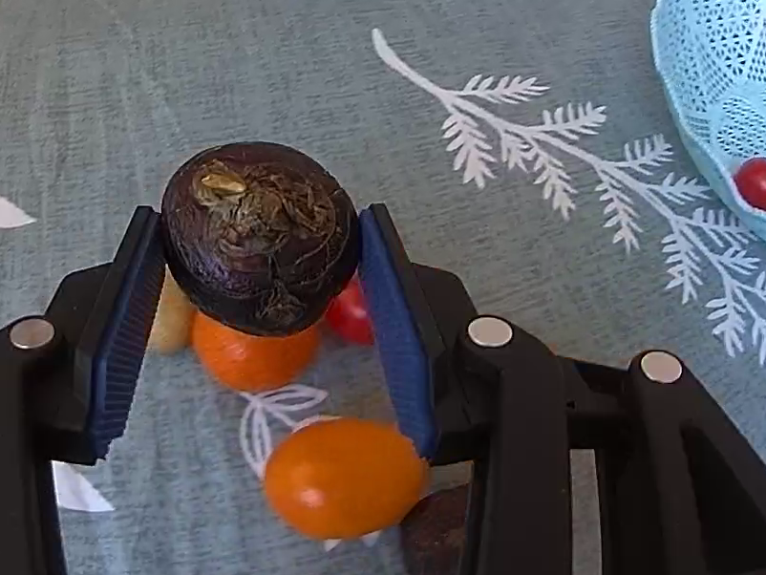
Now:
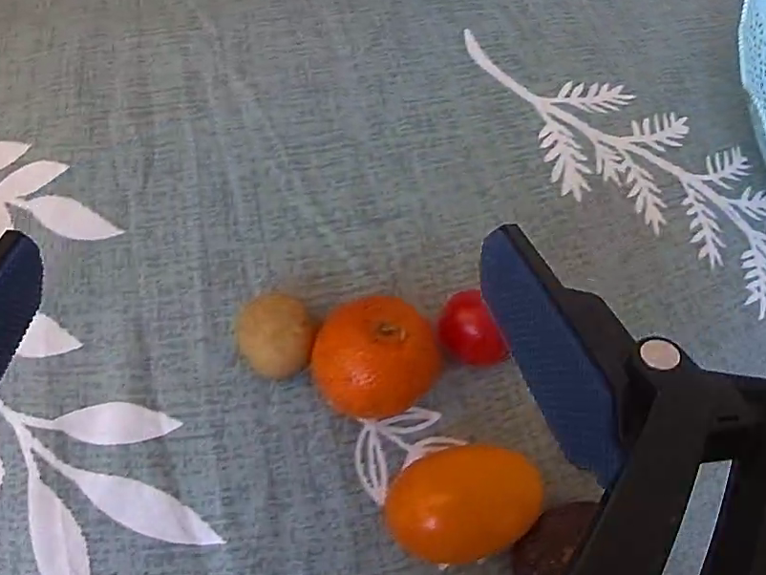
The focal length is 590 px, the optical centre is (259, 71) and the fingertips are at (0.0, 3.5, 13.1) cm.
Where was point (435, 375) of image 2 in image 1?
[317, 354]
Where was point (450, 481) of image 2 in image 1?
[327, 457]
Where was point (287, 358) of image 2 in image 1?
[171, 333]
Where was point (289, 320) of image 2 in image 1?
[173, 296]
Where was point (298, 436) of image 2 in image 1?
[185, 409]
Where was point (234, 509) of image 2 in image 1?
[122, 478]
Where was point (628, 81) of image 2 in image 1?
[543, 73]
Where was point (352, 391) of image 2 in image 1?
[227, 364]
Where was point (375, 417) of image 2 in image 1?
[257, 393]
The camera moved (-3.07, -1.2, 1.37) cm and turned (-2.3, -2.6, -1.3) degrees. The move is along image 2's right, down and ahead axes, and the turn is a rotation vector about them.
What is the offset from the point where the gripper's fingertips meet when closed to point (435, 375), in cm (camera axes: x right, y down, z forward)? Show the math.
Match in image 1: (317, 354)
Lens distortion: too large to triangulate
Depth by eye ≈ 15.5 cm
Right of the camera ≈ 5.3 cm
Down from the camera ≈ 9.2 cm
From the fingertips = (right, down, depth) − fingertips = (5.3, 9.2, 15.5) − (0.0, 3.5, 13.1) = (5.3, 5.7, 2.4) cm
Between the fingers? no
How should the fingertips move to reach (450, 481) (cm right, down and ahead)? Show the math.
Match in image 1: (327, 457)
Lens distortion: too large to triangulate
Depth by eye ≈ 12.1 cm
Right of the camera ≈ 5.0 cm
Down from the camera ≈ 10.7 cm
From the fingertips = (right, down, depth) − fingertips = (5.0, 10.7, 12.1) − (0.0, 3.5, 13.1) = (5.0, 7.2, -1.0) cm
Between the fingers? no
